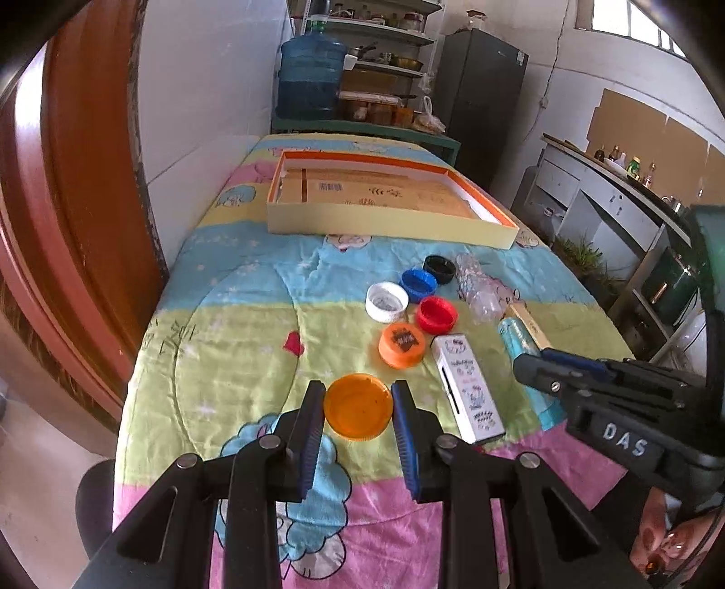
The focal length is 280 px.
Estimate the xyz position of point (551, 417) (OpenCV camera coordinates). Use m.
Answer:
(0.115, 0.060, 0.129)

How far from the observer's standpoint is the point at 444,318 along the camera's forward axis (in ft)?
0.678

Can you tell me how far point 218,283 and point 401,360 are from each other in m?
0.152

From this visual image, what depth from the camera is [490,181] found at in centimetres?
206.0

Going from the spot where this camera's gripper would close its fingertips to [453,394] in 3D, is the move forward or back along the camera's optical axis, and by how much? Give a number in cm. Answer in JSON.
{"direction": "forward", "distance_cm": 2.7}

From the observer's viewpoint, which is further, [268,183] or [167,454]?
[268,183]

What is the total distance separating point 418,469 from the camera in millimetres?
69

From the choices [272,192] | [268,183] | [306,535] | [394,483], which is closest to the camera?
[306,535]

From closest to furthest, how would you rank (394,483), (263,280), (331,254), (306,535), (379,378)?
(306,535) → (394,483) → (379,378) → (263,280) → (331,254)

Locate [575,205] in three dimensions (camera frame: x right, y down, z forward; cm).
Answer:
(110.9, -56.8, 101.8)

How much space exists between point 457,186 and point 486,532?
49.1 centimetres

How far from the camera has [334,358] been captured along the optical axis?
0.172 m

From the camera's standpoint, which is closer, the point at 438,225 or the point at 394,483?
the point at 394,483

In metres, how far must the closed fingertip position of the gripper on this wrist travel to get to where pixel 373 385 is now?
0.014

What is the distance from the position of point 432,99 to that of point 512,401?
243.6cm

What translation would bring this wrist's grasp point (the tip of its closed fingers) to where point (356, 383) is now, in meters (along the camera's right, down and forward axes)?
(-0.001, -0.006, -0.012)

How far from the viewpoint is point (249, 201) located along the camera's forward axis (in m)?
0.306

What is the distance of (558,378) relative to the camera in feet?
0.377

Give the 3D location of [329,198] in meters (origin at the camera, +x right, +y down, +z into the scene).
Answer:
(-0.037, -0.147, 0.322)

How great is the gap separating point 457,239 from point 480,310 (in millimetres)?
127

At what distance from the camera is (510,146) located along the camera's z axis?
71.43 inches

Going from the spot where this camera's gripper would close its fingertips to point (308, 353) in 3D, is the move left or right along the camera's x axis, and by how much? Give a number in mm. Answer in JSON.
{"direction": "left", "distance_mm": 31}

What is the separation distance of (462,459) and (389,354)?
105 mm

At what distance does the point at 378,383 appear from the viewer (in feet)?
0.391

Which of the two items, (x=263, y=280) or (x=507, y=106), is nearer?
(x=263, y=280)

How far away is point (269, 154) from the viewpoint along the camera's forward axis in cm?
48.4

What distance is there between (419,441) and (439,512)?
0.073 metres
